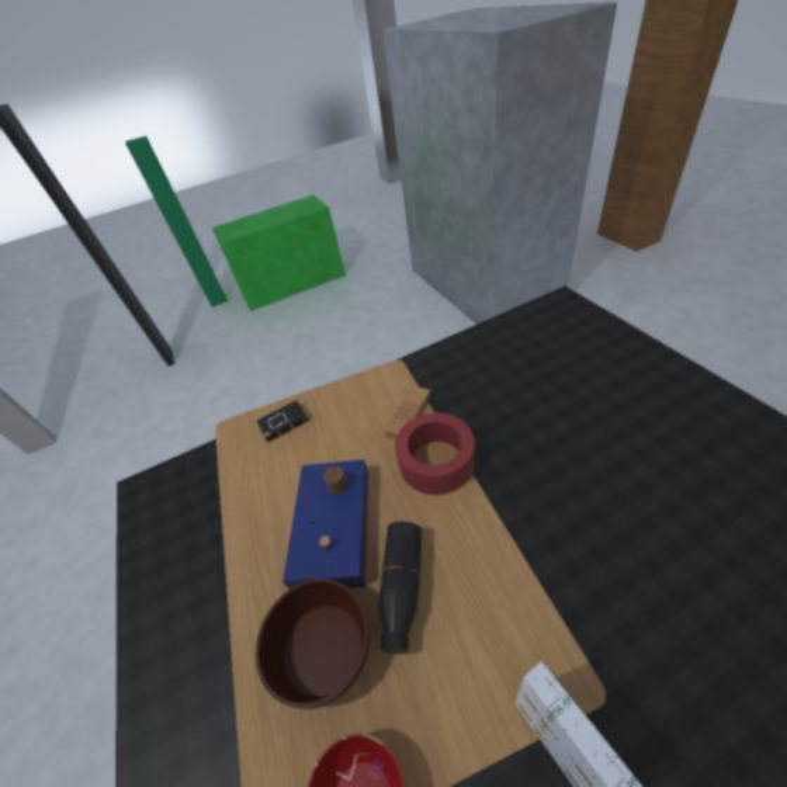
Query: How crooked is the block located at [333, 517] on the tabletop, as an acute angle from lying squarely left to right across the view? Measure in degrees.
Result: ~89°
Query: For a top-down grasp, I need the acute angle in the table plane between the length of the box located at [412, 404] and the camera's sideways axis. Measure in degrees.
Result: ~66°
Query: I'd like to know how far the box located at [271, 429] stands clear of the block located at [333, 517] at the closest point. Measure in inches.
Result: ~4.2 inches
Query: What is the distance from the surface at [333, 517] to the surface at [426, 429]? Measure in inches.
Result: ~7.3 inches
